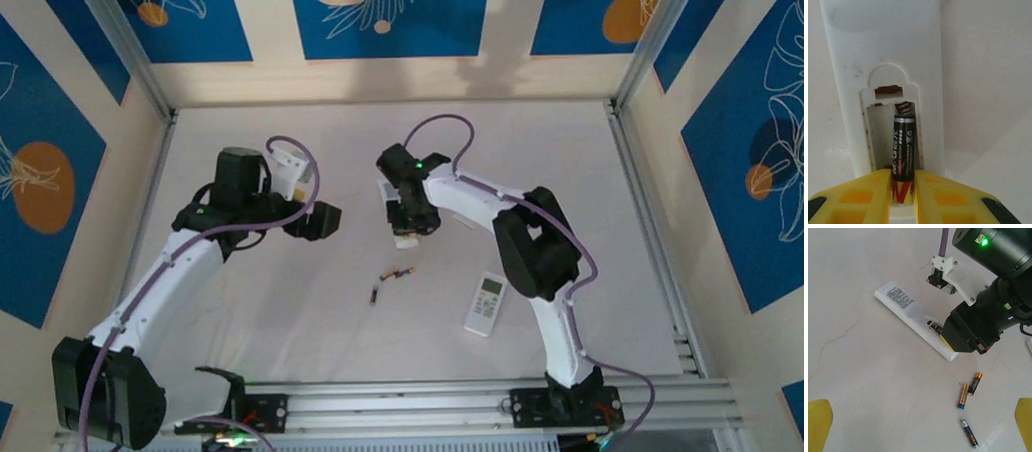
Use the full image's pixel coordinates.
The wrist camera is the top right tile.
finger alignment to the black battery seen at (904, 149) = right: 0.000 m, up: 0.021 m
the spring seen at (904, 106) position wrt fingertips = right: 0.000 m, up: 0.037 m, forward: 0.006 m
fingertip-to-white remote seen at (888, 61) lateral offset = left: 0.007 m
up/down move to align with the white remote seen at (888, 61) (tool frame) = up: 0.057 m
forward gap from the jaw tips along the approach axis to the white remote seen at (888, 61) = 0.010 m
